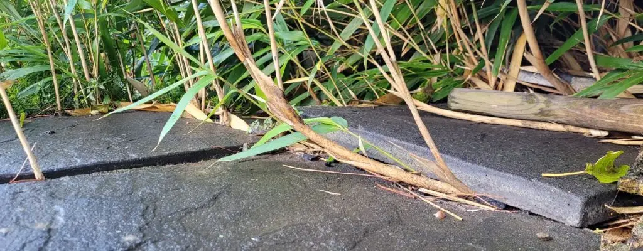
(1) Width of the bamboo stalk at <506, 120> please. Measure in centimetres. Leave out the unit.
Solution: 1.1
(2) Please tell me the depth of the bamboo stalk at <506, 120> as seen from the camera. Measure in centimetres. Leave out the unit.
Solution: 111.3
